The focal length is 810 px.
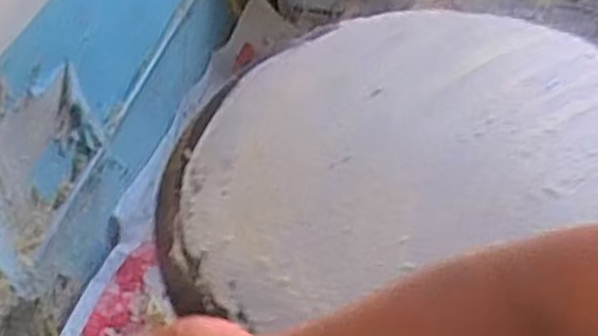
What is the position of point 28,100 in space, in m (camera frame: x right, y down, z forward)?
(-0.441, -0.110, 1.311)

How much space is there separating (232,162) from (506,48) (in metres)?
0.409

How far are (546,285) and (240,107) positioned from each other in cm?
59.0

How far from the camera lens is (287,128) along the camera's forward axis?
957 mm

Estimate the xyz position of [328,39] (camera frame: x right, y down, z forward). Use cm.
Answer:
(3.9, -16.9, 109.1)

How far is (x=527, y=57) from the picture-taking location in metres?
1.055

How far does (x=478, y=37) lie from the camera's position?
1088 mm

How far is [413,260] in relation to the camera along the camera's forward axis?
2.698 feet

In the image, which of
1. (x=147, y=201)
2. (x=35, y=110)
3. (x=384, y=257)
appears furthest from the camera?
(x=147, y=201)

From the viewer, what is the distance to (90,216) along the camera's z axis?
161.1cm

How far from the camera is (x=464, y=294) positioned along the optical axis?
0.474 m

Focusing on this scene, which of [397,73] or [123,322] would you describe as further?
[123,322]

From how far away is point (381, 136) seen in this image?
3.129ft

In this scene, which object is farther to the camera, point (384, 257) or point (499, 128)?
point (499, 128)

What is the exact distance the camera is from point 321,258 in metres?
0.830

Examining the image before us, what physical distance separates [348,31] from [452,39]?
13.7cm

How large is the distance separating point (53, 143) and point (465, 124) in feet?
2.571

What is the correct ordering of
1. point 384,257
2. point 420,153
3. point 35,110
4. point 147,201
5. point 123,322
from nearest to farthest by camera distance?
point 384,257 → point 420,153 → point 35,110 → point 123,322 → point 147,201

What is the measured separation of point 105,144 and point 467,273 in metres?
1.229

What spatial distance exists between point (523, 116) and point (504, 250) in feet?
1.752

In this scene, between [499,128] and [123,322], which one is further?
[123,322]

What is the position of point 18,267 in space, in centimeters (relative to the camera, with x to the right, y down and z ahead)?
(-47.8, 17.0, 136.1)

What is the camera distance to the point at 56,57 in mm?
1374
